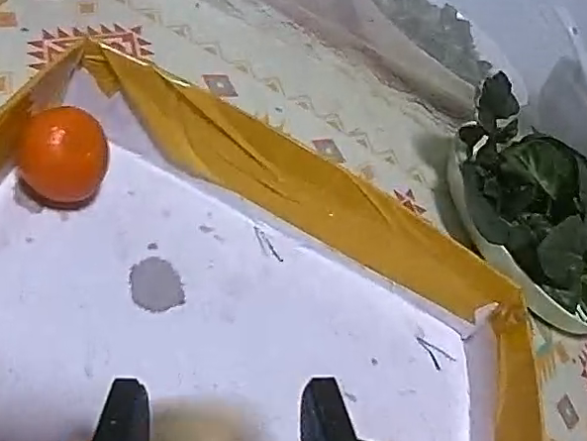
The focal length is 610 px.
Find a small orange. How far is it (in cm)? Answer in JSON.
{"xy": [60, 159], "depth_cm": 20.4}
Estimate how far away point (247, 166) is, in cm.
25.3
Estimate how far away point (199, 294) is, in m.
0.228
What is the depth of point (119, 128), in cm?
24.7
